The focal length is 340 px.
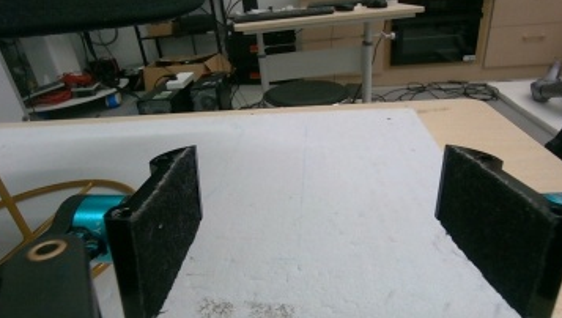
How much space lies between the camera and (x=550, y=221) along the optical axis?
0.06 meters

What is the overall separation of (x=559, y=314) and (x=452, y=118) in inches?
10.98

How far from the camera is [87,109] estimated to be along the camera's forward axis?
9.373 ft

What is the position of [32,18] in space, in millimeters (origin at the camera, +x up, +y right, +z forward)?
(47, -84, 114)

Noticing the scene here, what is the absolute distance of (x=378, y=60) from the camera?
259.9 cm

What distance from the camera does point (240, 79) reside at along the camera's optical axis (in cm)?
294.1

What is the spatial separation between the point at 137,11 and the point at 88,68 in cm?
360.1

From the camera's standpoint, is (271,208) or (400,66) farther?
(400,66)

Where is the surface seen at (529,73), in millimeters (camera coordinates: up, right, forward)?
(632, 1832, 2480)

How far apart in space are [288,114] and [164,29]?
3155mm

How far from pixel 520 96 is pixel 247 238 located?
248.1cm

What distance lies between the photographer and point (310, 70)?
201.1cm

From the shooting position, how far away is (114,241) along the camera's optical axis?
0.222 ft

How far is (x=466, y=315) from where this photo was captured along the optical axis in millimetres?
172

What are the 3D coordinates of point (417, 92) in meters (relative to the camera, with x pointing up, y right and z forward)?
(0.495, 1.014, 2.514)

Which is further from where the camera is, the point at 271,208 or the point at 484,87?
the point at 484,87

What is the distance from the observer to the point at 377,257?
0.21 metres

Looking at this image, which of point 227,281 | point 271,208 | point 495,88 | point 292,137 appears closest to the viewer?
point 227,281

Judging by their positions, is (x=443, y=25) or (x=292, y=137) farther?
(x=443, y=25)

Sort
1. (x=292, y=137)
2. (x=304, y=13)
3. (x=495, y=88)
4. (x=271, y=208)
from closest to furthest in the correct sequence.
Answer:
(x=271, y=208) < (x=292, y=137) < (x=304, y=13) < (x=495, y=88)

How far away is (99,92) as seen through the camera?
282.0 cm

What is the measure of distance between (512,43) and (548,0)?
1.041 ft

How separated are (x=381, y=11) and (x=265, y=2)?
1917 mm
